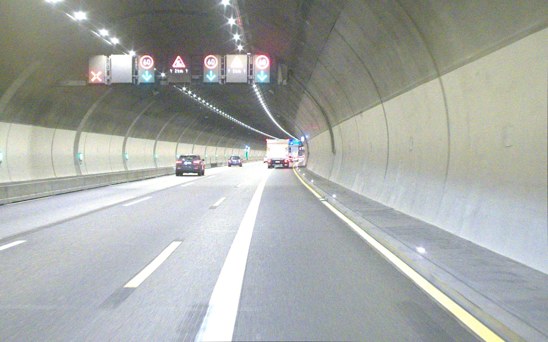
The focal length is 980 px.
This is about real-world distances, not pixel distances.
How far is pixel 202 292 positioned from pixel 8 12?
27407 mm

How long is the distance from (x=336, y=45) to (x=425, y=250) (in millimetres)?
19296

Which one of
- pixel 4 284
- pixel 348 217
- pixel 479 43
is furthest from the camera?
pixel 348 217

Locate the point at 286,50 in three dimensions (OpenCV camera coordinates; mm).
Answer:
(697, -5777, 48261)

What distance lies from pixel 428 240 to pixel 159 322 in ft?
28.3

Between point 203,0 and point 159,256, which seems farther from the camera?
point 203,0

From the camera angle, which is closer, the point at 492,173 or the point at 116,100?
the point at 492,173

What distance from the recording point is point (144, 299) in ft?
33.2

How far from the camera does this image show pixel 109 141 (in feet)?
245

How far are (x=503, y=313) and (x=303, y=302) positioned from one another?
2055 millimetres

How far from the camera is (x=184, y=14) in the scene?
153 ft

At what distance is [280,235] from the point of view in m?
18.3

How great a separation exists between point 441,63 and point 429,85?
88.1 inches

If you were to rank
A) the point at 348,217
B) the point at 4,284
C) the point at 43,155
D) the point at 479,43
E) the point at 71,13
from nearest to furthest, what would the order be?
the point at 4,284 < the point at 479,43 < the point at 348,217 < the point at 71,13 < the point at 43,155

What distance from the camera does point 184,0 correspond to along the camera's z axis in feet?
140

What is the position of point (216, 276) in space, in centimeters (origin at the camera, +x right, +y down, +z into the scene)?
(-69, 135, 1211)

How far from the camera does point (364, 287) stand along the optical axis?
11225 mm

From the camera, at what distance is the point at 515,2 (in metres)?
13.1

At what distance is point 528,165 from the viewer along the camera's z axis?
13.8 m

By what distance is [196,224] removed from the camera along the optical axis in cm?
2115

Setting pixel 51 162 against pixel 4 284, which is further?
pixel 51 162

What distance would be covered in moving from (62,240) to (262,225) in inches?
224

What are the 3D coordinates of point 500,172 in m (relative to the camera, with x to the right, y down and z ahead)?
(3.61, 0.08, 15.44)
